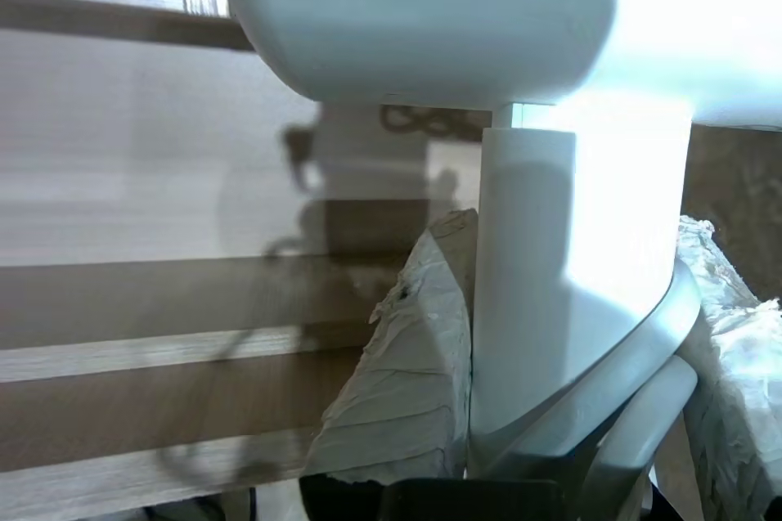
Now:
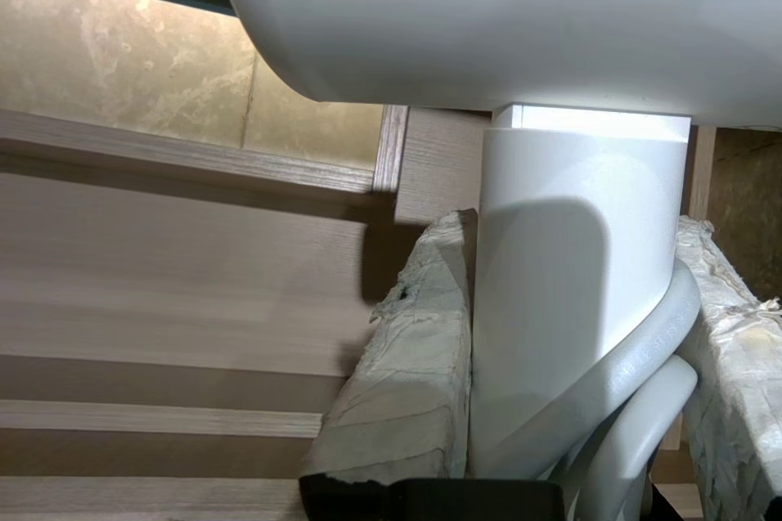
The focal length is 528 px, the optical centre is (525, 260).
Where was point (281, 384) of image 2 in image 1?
[145, 284]
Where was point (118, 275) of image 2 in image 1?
out of view
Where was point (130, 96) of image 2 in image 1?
out of view
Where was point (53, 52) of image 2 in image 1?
out of view
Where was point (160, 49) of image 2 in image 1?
out of view
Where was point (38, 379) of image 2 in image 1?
out of view
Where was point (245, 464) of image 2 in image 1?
[84, 430]
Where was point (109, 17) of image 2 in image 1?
out of view
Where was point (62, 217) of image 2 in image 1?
out of view
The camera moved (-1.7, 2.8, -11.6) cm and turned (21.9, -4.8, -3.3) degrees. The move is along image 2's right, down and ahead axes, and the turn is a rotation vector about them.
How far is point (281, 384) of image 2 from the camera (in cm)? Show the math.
Same point in image 1: (145, 284)
Lens distortion: small
Without the rotation = (145, 284) rotated by (-21.9, 4.8, 3.3) degrees = (173, 470)
Shift in x = 173 - 281 = -108 px
Pixels from centre = 173 - 525 = -352 px
Depth = (focal length * move right - pixels from centre * move ahead) / shift = (528 * (-1.7) - (-352) * (-11.6)) / (-108) = (-897.6 - 4083.2) / (-108) = -4980.8 / (-108) = 46.1 cm
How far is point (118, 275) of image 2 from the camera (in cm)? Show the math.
Same point in image 1: out of view, so can't triangulate
Estimated depth ~ 44.5 cm
